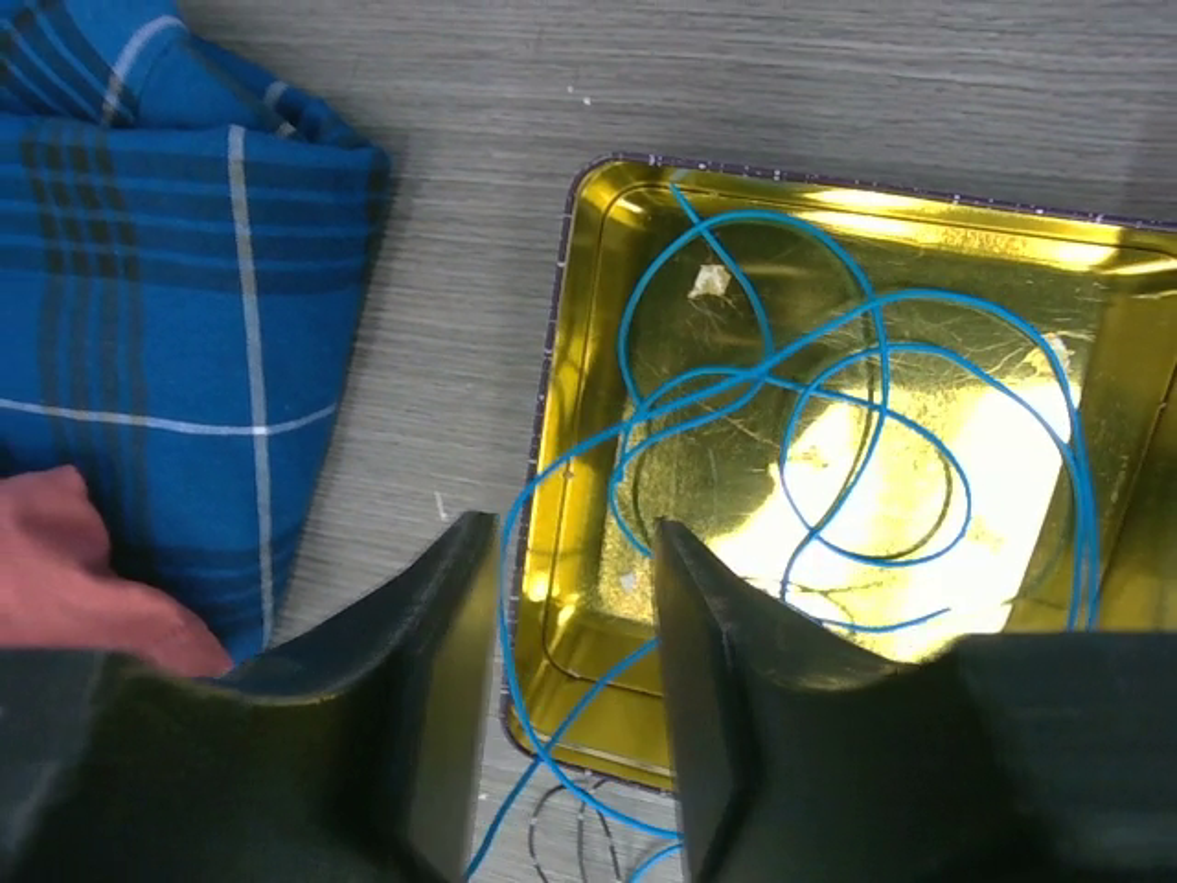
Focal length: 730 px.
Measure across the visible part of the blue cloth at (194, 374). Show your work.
Actual size: about 18.1 cm
Edge pixels: (194, 37), (194, 609)
Size in the image = 609 - 37 = 572 px
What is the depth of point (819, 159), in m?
0.21
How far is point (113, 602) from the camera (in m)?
0.22
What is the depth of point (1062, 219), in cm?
15.8
